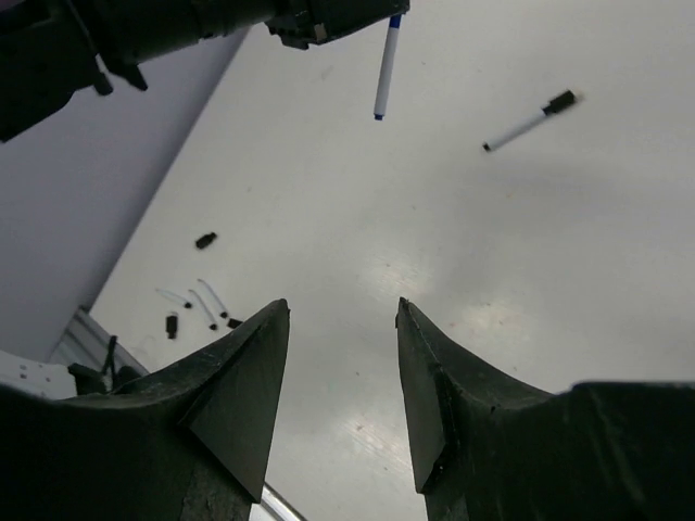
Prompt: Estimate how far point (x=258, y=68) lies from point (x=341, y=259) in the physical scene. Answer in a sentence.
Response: Point (x=341, y=259) and point (x=258, y=68) sit about 42.9cm from each other.

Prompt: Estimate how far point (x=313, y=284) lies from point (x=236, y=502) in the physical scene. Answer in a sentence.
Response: Point (x=236, y=502) and point (x=313, y=284) sit about 45.0cm from each other.

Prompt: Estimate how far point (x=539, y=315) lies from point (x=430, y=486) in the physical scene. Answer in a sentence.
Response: Point (x=430, y=486) and point (x=539, y=315) sit about 35.3cm from each other.

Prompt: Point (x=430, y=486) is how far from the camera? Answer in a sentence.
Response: The distance between the lens and point (x=430, y=486) is 8.9cm.

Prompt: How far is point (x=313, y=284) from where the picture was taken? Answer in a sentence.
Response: The distance from the camera to point (x=313, y=284) comes out to 53.9cm.

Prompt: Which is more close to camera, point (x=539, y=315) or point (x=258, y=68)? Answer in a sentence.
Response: Between point (x=539, y=315) and point (x=258, y=68), the lens is nearest to point (x=539, y=315).

